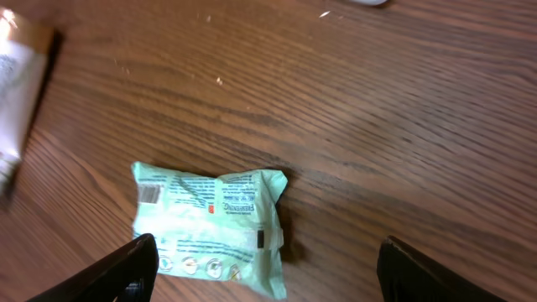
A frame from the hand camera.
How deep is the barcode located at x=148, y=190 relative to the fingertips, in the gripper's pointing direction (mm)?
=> 89
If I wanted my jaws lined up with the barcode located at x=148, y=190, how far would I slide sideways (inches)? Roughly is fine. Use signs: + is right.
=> -3
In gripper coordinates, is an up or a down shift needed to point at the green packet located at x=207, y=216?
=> down
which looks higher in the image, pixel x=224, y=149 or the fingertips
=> pixel x=224, y=149
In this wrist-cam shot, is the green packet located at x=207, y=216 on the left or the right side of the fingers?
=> left
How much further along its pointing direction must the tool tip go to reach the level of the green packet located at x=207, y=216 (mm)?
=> 70
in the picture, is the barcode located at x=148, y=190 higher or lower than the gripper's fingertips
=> higher
